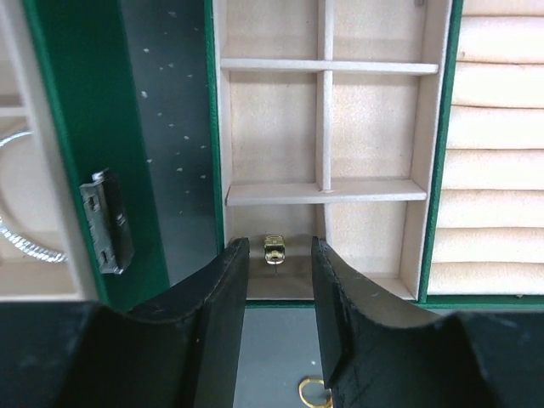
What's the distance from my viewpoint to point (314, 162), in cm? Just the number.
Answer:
15.2
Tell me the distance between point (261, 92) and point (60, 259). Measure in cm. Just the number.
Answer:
12.8
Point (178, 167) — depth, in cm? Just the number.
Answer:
15.8
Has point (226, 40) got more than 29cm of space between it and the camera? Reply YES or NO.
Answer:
NO
